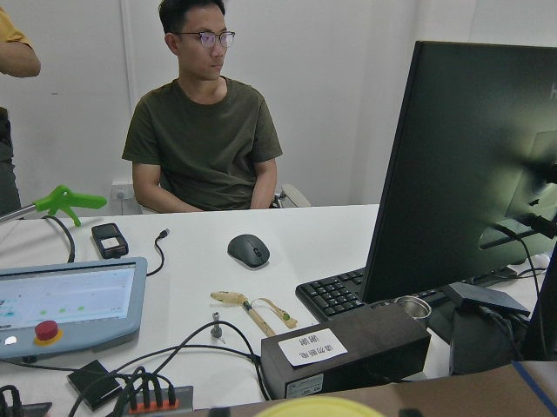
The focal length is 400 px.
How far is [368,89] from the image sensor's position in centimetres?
230.6

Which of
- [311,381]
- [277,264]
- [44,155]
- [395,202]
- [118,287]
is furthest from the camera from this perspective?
[44,155]

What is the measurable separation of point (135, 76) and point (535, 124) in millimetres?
1935

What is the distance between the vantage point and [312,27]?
6.956 ft

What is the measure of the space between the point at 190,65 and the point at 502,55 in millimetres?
1001

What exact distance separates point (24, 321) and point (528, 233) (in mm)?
778

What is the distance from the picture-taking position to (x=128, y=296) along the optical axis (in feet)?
2.23

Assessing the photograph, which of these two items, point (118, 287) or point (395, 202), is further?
point (118, 287)

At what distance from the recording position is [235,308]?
70.7 cm

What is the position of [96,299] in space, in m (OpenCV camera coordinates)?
(-0.306, 0.154, 0.671)

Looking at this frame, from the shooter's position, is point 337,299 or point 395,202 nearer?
point 395,202

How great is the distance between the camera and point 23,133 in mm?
2031

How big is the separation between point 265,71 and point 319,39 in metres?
0.33

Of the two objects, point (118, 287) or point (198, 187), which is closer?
point (118, 287)

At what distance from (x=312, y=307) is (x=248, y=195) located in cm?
74.9

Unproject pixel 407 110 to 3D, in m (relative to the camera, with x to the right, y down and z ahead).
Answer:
(0.128, -0.096, 0.402)

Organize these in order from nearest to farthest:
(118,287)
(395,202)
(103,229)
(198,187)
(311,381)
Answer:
(395,202) → (311,381) → (118,287) → (103,229) → (198,187)

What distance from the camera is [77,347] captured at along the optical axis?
1.882ft

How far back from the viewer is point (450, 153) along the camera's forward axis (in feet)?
1.48

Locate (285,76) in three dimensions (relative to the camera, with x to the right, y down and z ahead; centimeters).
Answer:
(3.5, -71.8, 219.9)

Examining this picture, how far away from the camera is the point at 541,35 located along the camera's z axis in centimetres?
163.9

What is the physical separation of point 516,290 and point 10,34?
1.49 metres

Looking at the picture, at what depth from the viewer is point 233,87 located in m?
1.37
